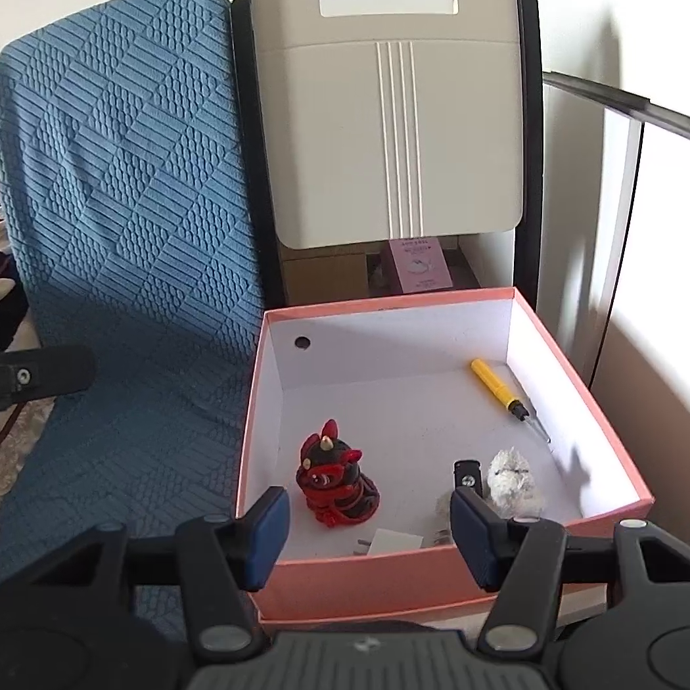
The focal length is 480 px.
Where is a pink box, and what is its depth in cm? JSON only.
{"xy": [414, 264], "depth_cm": 145.3}
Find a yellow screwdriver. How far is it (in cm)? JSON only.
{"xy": [480, 368], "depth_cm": 61.0}
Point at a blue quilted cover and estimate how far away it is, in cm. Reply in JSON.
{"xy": [111, 115], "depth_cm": 44.8}
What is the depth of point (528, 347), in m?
0.545
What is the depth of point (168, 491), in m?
0.498
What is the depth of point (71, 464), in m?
0.531
